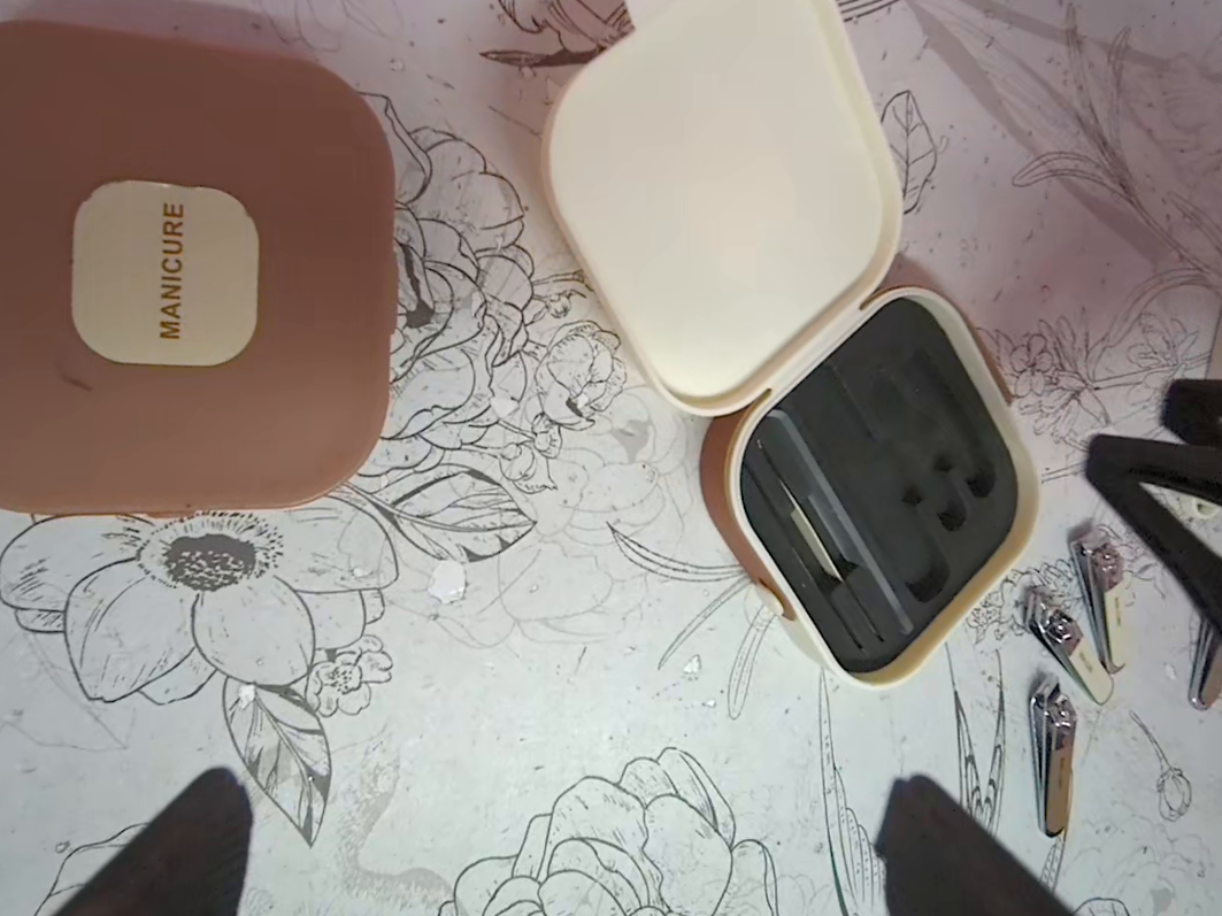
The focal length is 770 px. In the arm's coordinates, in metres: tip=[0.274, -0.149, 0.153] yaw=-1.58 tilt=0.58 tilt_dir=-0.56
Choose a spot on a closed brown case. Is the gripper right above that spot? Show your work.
Closed brown case: pixel (146, 290)
Where the gripper would land: (416, 572)
Gap right in the image: about -0.069 m
Gap up in the image: about 0.073 m
Image right, in the arm's axes = (cos(yaw), sin(yaw)) = (cos(-1.58), sin(-1.58)) = (-0.009, -1.000)
Image up, in the arm's axes = (-sin(yaw), cos(yaw)) = (1.000, -0.009)
Move = gap right * image right + gap up * image up = -0.069 * (-0.009, -1.000) + 0.073 * (1.000, -0.009) = (0.074, 0.068) m
New position = tip + move = (0.274, -0.149) + (0.074, 0.068) = (0.348, -0.081) m
Distance to move = sqrt(0.074^2 + 0.068^2) = 0.100 m
Lined up (within 0.02 m)? 0.100 >= 0.02, so no
